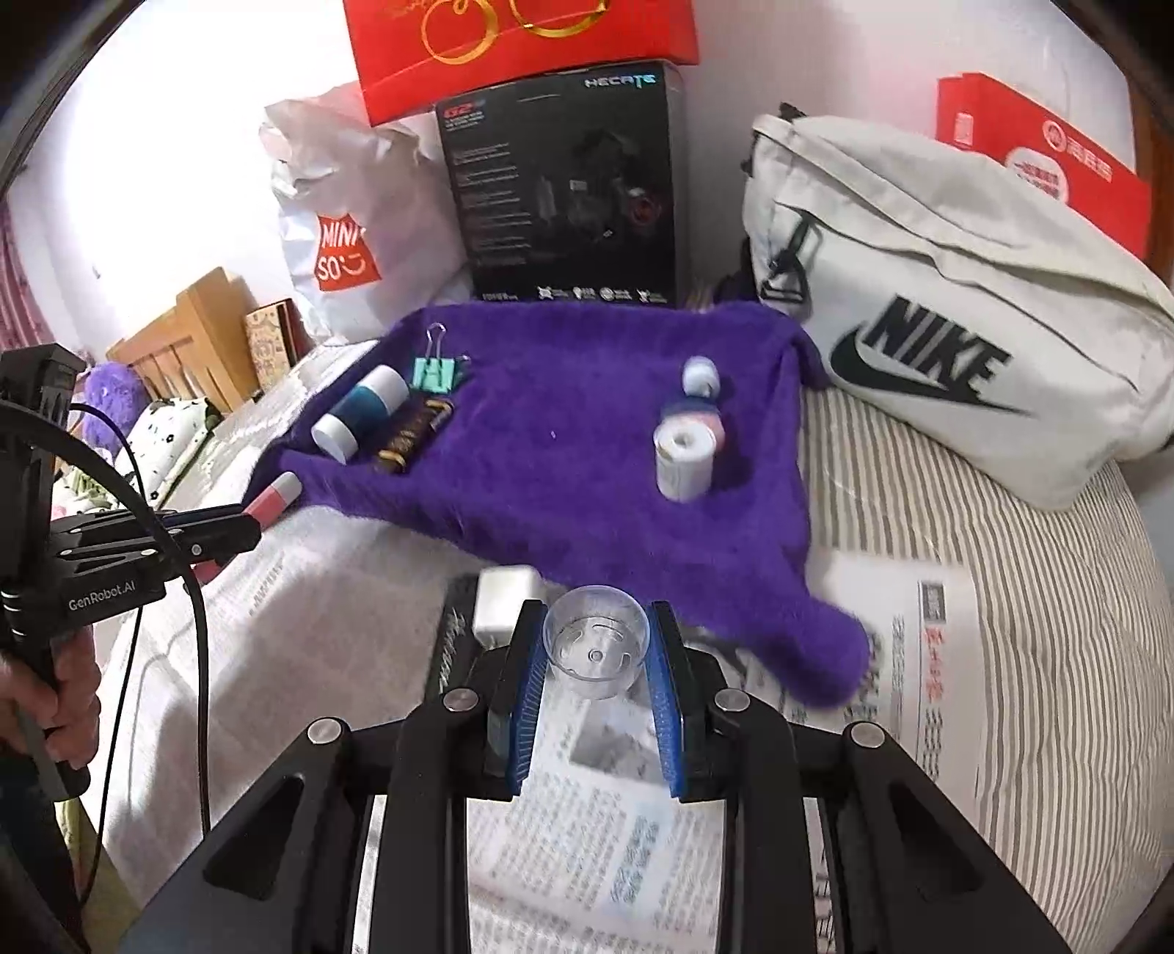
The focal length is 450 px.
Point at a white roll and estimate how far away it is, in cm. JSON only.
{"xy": [687, 445], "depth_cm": 22.4}
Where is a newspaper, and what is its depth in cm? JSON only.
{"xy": [593, 862], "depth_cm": 12.4}
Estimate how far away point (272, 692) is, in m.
0.176
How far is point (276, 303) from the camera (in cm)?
63.9
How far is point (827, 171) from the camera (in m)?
0.201
